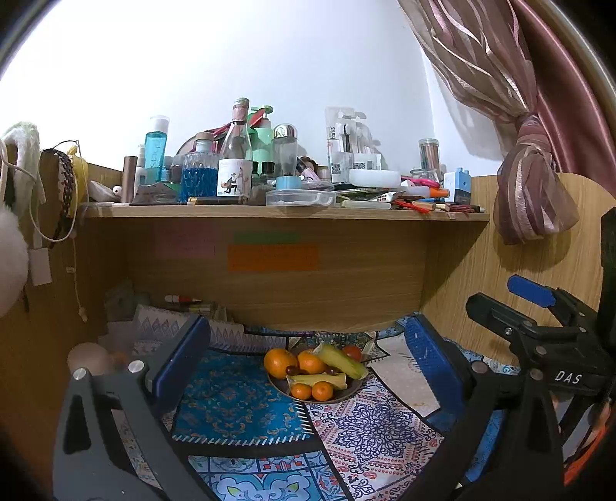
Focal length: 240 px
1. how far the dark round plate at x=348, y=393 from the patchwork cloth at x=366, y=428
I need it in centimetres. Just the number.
8.0
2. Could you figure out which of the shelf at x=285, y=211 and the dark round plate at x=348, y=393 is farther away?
dark round plate
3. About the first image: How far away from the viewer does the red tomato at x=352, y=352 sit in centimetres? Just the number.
44.7
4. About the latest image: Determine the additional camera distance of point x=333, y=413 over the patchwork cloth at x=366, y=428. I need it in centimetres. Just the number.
4.6
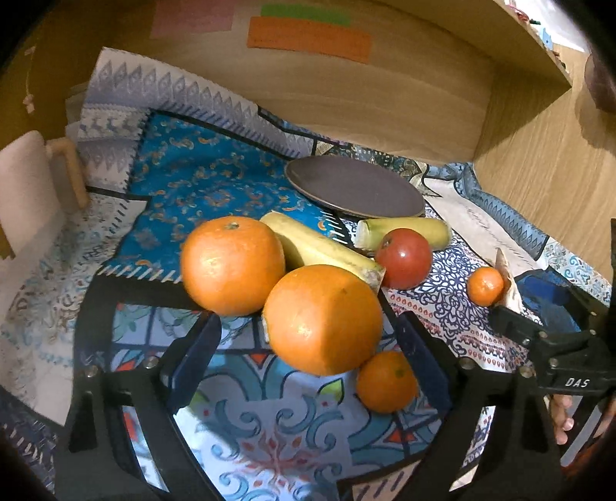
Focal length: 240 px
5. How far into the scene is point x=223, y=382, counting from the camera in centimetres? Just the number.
10.2
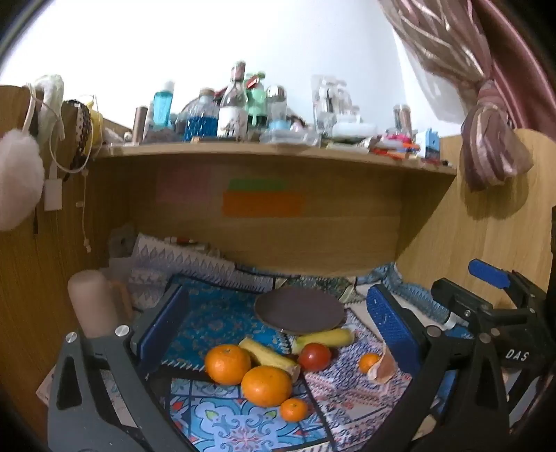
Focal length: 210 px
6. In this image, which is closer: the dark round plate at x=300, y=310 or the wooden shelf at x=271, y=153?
wooden shelf
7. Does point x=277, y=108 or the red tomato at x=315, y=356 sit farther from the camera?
point x=277, y=108
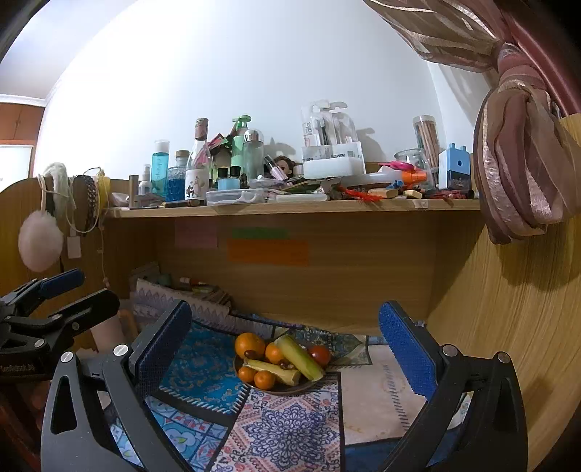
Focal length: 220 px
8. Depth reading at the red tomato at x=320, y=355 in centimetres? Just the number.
39.4
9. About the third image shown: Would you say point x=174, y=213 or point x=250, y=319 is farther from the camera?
point x=174, y=213
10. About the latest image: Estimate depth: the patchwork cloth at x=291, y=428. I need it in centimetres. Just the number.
25.3
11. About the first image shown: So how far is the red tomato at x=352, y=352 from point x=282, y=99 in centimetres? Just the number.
59.0
